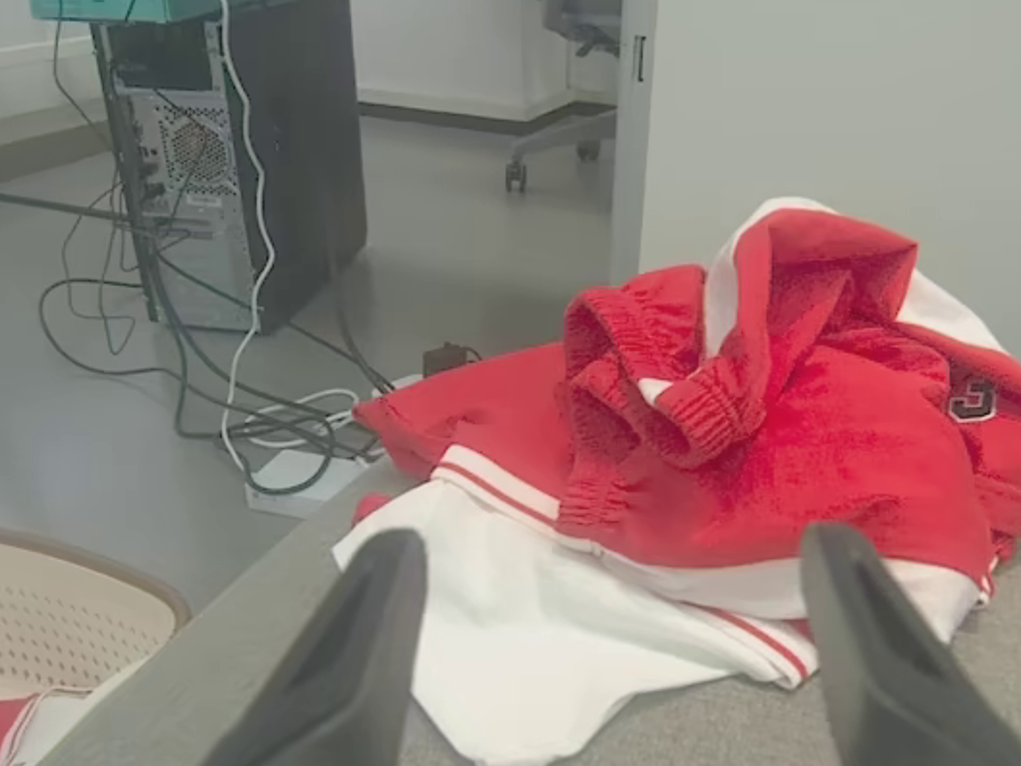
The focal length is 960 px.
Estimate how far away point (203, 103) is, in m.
1.261
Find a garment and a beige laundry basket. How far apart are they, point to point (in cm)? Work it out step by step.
Garment: pixel (771, 392), depth ≈ 32.3 cm
Beige laundry basket: pixel (33, 614), depth ≈ 73.0 cm
Offset in the image plane ≈ 52.7 cm
Depth offset = 73.0 − 32.3 = 40.7 cm
Straight-line distance = √(offset in the image plane² + depth offset²) = √(52.7² + 40.7²) = 66.6 cm
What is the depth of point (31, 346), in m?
1.494
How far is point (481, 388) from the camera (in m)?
0.421
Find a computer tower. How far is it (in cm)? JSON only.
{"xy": [178, 132], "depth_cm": 129.6}
